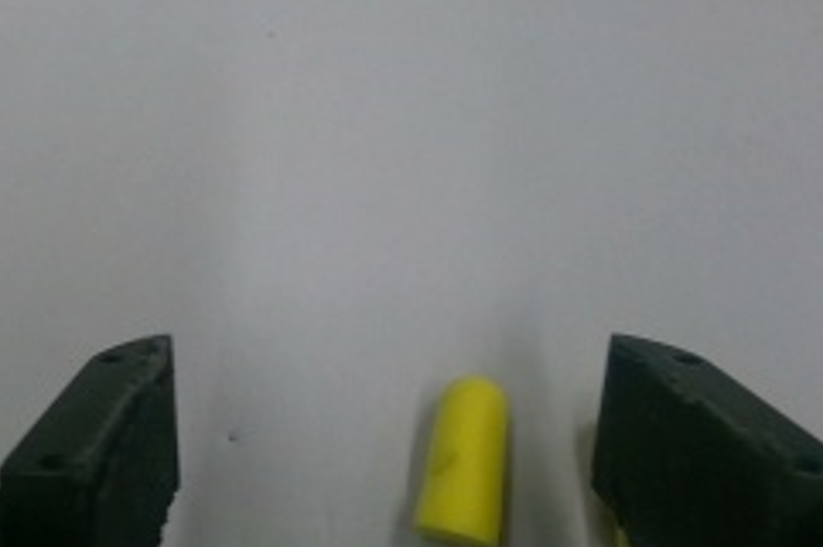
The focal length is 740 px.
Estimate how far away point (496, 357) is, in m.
0.12
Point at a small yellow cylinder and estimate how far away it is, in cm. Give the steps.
Location: (462, 494)
Endpoints: (457, 542), (473, 379)
Apparent size = sqrt((473 - 457)^2 + (542 - 379)^2) = 164 px
Real size ≈ 2.5 cm
Distance from the camera = focal length * real size / apparent size = 740 * 2.5 / 164 = 11.3 cm
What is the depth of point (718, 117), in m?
0.14
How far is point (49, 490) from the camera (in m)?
0.07
